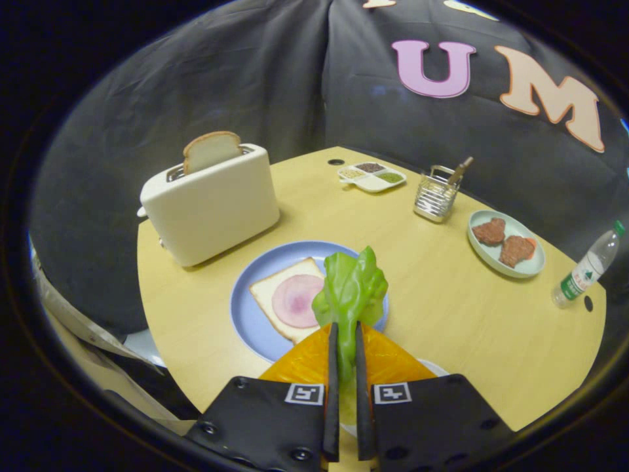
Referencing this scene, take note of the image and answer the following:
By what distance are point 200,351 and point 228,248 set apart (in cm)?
21.3

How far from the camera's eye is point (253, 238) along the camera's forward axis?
15.57 inches

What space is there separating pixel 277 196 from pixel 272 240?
170mm

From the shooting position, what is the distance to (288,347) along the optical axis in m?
0.23

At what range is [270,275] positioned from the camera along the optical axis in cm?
30.7

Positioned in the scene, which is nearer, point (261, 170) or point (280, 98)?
point (261, 170)

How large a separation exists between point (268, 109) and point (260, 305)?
80.5 cm

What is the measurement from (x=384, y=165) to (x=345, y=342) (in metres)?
0.67

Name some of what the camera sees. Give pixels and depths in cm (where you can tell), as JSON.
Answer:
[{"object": "water bottle", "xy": [586, 267]}, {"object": "yellow table", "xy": [449, 308], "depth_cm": 25.0}, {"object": "blue plate", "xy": [247, 322], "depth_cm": 24.6}, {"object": "white toaster", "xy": [211, 204], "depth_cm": 29.7}, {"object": "leafy greens", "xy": [351, 288], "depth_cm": 14.6}, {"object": "divided condiment dish", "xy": [371, 176], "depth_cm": 53.4}]

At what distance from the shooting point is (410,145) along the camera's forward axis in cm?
62.0

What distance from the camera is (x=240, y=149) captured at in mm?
300

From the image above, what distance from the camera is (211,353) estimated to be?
0.23 metres

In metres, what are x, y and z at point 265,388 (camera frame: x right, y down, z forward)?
(-0.023, 0.067, 0.062)

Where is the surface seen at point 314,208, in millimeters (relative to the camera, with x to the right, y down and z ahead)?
(0, -67, 458)

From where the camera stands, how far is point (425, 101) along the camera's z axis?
47.2cm

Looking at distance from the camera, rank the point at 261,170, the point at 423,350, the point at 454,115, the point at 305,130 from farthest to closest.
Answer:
the point at 305,130
the point at 454,115
the point at 261,170
the point at 423,350

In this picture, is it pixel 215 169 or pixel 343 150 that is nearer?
pixel 215 169

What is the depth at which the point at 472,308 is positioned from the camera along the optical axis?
241mm
